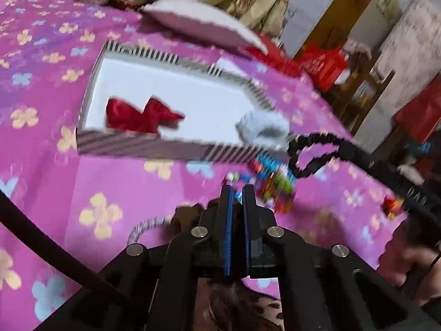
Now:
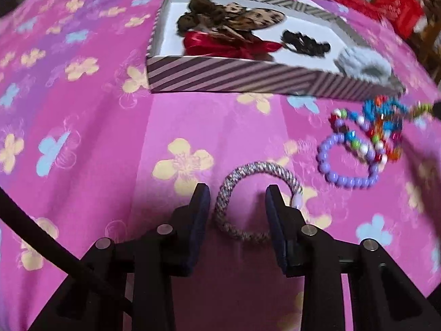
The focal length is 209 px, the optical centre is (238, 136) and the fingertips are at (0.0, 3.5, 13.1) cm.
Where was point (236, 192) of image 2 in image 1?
[142, 240]
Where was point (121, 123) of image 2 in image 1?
[56, 177]
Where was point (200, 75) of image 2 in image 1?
[116, 145]
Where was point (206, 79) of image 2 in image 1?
[121, 148]
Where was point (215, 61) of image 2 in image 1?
[128, 136]
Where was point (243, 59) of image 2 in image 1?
[150, 134]
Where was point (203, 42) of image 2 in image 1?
[121, 114]
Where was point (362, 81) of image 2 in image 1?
[253, 147]
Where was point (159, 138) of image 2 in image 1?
[84, 192]
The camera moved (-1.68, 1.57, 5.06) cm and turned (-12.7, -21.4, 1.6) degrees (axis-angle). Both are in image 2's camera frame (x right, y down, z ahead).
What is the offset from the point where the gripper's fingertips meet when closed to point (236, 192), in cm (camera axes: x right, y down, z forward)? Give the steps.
In image 1: (142, 240)
Lens distortion: too large to triangulate
Depth by eye ≈ 13.3 cm
Right of the camera = (x - centre x) · depth / focal length = (236 - 238) · 13.3 / 209 = -0.1 cm
Down from the camera = (y - centre y) · depth / focal length = (192 - 136) · 13.3 / 209 = 3.6 cm
Offset = (right, down, depth) - fingertips = (-0.1, 3.6, 13.3) - (0.0, 3.5, 13.1) = (-0.1, 0.1, 0.2) cm
Would closing now pinch that exact spot? yes
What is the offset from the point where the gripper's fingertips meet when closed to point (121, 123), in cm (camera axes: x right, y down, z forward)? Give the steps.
In image 1: (56, 177)
Lens distortion: too large to triangulate
Depth by eye ≈ 14.1 cm
Right of the camera ≈ -8.9 cm
Down from the camera ≈ -1.0 cm
Offset = (right, down, depth) - fingertips = (-8.9, -1.0, 14.1) - (0.0, 3.5, 13.1) = (-8.9, -4.5, 1.0) cm
Would closing now pinch that exact spot? no
